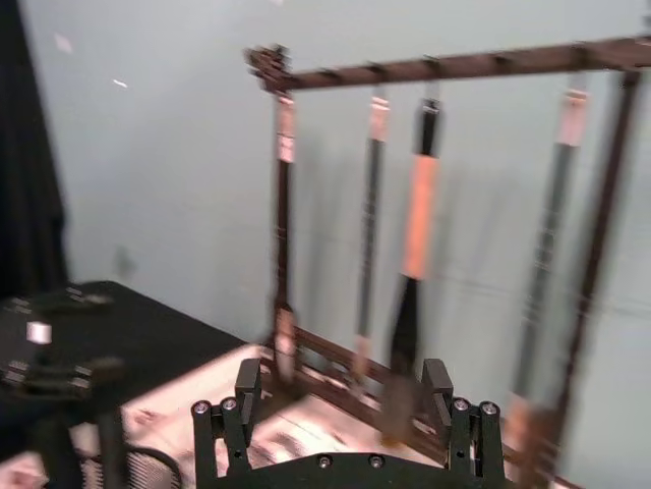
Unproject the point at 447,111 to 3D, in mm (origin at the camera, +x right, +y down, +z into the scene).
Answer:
(117, -126, 377)

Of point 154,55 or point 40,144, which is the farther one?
point 40,144

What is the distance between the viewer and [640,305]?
310 millimetres

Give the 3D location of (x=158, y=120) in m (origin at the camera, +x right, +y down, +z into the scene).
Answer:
(-0.263, -0.198, 0.636)

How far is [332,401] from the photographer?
0.372 meters

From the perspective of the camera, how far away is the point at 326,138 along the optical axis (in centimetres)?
45.8

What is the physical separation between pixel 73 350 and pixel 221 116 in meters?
0.382

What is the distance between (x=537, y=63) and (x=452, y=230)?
0.195 m

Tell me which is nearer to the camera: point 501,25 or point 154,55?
point 501,25

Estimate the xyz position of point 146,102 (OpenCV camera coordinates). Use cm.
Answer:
(-28.5, -23.1, 64.5)

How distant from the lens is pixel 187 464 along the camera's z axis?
0.363 metres

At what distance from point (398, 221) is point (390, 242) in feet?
0.083

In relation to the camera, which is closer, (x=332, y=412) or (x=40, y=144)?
(x=332, y=412)

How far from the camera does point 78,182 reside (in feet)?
2.726

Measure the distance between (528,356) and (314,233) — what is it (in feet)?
0.959

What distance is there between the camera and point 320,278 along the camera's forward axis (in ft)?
1.628

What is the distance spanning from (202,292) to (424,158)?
1.585 ft

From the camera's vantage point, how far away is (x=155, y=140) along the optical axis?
64.9 centimetres

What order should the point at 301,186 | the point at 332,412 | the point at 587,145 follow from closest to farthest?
the point at 587,145 → the point at 332,412 → the point at 301,186

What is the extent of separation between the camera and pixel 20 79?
0.783 meters

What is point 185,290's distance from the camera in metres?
0.673

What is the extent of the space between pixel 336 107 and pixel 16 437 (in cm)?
46.5

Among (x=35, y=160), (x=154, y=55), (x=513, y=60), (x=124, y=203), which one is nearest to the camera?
(x=513, y=60)
